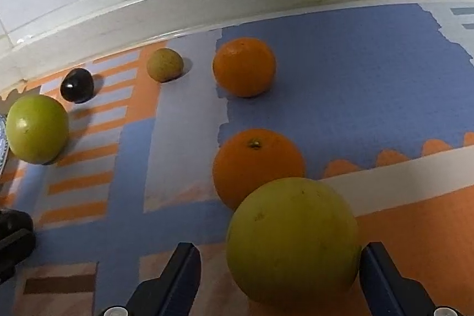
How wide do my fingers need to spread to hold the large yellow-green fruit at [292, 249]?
Looks like 45 millimeters.
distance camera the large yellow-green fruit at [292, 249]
Approximately 99 millimeters.
